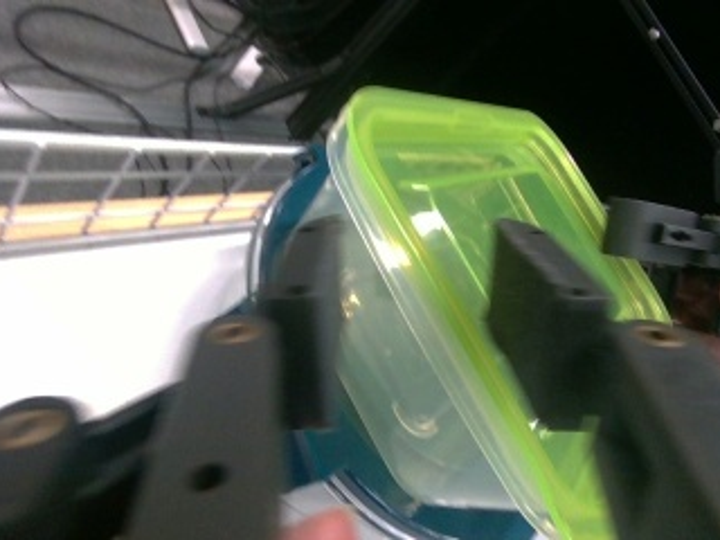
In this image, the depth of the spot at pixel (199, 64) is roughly 180.6 centimetres.
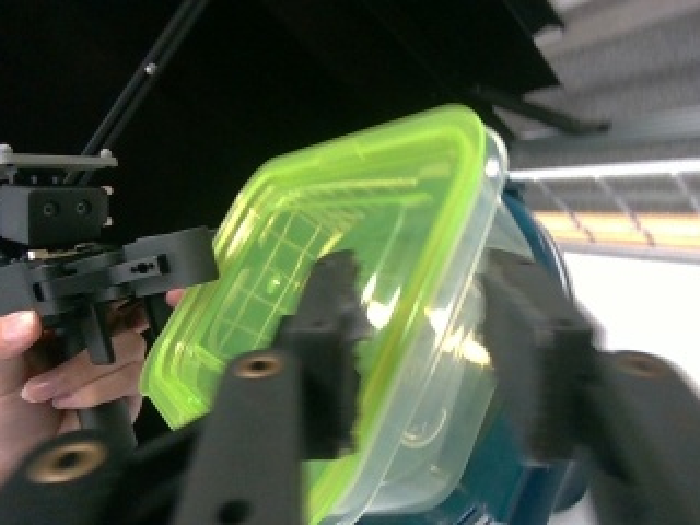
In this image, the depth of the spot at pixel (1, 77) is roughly 100.5 centimetres.
